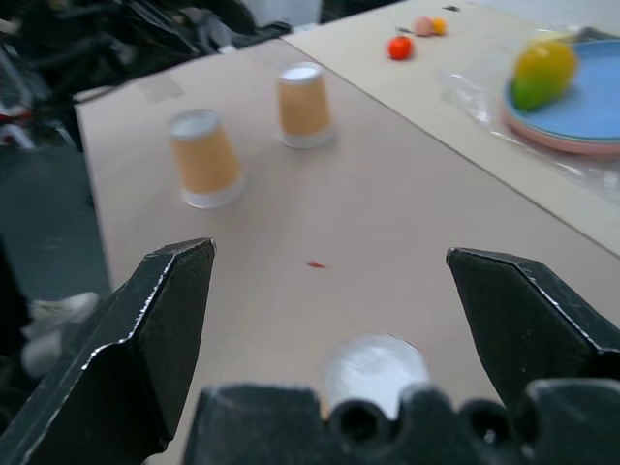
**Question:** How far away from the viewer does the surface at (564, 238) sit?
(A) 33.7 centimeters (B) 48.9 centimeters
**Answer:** (A)

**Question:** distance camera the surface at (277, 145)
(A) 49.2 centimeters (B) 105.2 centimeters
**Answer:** (A)

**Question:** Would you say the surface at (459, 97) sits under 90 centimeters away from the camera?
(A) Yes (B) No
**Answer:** (A)

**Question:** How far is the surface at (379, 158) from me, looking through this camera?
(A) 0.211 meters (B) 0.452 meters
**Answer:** (B)

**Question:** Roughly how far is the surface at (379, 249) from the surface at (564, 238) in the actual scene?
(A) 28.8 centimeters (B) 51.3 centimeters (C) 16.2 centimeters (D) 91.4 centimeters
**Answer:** (C)

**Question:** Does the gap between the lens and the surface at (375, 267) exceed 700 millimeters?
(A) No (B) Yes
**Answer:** (A)

